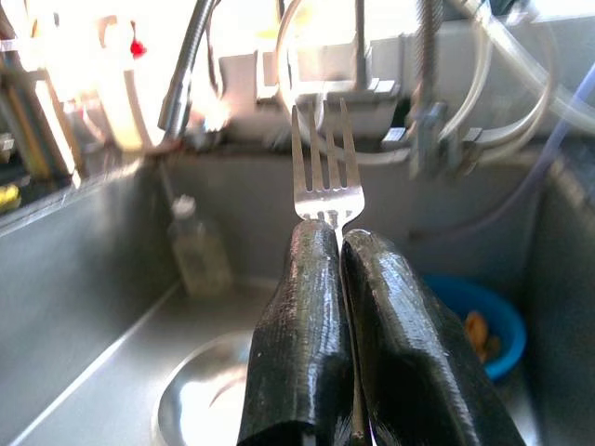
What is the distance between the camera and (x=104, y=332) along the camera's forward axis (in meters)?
0.497

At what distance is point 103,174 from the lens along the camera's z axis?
19.86 inches

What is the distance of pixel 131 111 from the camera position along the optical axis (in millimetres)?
550

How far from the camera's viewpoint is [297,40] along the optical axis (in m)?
0.469

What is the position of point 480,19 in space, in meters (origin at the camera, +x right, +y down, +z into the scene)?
(0.173, -0.189, 0.345)

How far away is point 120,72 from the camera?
1.780 ft

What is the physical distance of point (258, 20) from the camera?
0.527m

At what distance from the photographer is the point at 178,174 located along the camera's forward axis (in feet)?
1.887

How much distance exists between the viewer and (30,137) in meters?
0.490

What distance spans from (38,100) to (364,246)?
0.557m

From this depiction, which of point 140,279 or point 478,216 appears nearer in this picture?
point 478,216

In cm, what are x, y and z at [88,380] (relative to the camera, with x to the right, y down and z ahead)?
(-26.1, 20.3, 46.5)

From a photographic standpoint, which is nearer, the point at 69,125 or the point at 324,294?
the point at 324,294

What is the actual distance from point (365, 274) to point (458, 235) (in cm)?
43.2

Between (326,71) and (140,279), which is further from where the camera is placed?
(140,279)

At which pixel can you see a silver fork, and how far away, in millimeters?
[317, 172], 137 millimeters

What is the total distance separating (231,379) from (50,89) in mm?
448

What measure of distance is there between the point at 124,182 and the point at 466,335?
1.746ft
